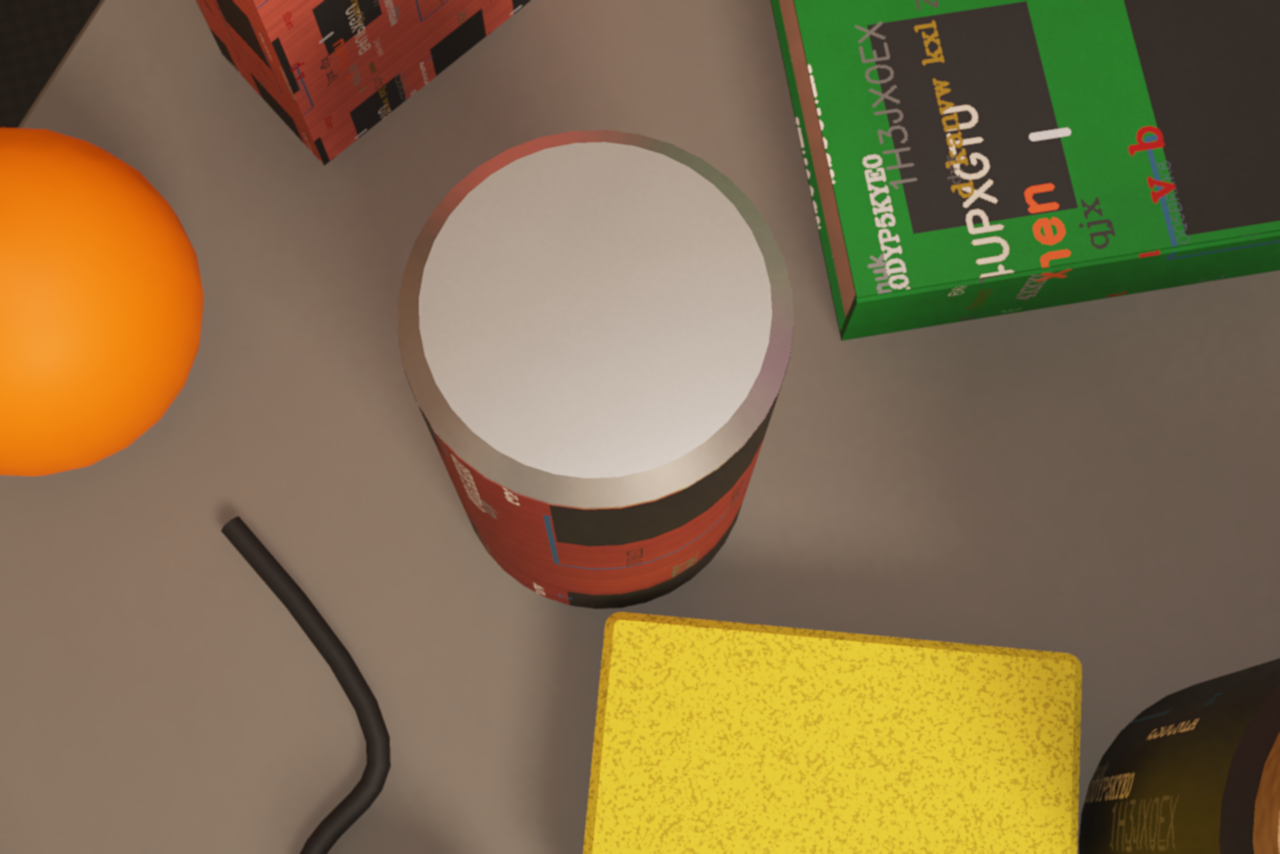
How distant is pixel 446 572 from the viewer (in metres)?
0.392

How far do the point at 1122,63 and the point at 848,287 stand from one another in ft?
0.266

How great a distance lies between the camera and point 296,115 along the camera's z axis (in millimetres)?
394

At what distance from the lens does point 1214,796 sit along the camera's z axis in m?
0.290

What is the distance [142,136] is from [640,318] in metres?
0.192

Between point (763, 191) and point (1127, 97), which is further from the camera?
point (763, 191)

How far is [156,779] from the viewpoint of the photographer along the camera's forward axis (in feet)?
1.245

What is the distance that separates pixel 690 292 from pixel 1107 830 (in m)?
0.154

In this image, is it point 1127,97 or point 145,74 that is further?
point 145,74

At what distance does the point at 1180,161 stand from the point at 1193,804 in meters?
0.155

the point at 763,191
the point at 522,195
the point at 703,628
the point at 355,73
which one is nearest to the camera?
the point at 522,195

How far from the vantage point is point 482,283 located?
28.0 cm

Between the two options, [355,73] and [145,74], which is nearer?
[355,73]

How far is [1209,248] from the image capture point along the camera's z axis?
0.384m

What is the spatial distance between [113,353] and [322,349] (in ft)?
0.216

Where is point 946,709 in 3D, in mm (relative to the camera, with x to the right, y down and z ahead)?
(65, 60, 359)

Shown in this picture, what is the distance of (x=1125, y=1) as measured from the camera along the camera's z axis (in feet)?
1.301

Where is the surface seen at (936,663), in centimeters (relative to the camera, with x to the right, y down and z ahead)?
(6.3, 5.0, 36.2)

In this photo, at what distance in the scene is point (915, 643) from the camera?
36.4 centimetres

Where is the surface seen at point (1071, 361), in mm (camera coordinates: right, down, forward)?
(103, -16, 406)

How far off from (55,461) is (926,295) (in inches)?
7.57

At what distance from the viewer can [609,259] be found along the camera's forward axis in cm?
28.2

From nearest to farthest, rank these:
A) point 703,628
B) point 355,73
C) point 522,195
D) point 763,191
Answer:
point 522,195
point 703,628
point 355,73
point 763,191
